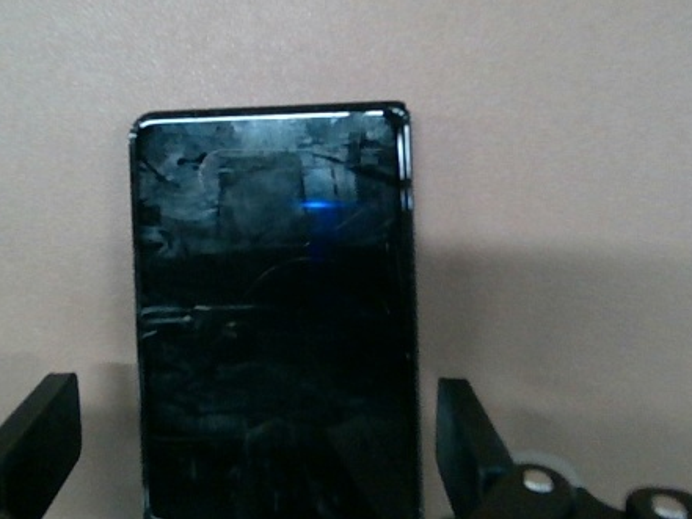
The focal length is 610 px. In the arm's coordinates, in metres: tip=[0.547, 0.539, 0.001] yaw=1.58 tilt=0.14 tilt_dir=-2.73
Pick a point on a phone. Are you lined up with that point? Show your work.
Phone: at (273, 251)
Spot straight below the gripper: (263, 392)
Gap right in the picture ≈ 0.005 m
Gap up in the picture ≈ 0.041 m
Picture right, in the arm's axes = (cos(yaw), sin(yaw)) = (cos(1.58), sin(1.58)) = (-0.009, 1.000)
Picture up, in the arm's axes = (-sin(yaw), cos(yaw)) = (-1.000, -0.009)
Move = gap right × picture right + gap up × picture up = 0.005 × (-0.009, 1.000) + 0.041 × (-1.000, -0.009) = (-0.041, 0.005) m
New position = tip + move = (0.547, 0.539) + (-0.041, 0.005) = (0.506, 0.544) m
Length of the move = √((-0.041)² + 0.005²) = 0.041 m
Lined up (within 0.02 m)? 0.041 ≥ 0.02, so no
